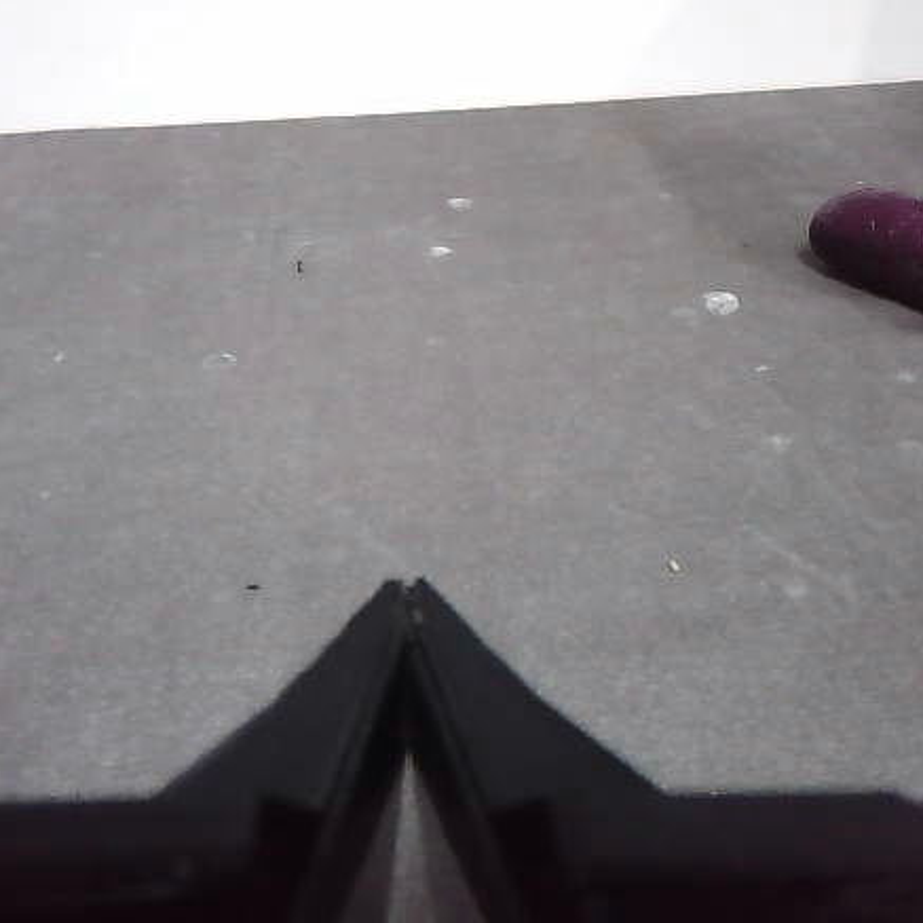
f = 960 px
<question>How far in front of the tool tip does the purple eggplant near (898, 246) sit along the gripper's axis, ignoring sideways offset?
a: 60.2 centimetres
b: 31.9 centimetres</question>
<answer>b</answer>
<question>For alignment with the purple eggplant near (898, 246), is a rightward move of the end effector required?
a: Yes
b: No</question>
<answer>a</answer>
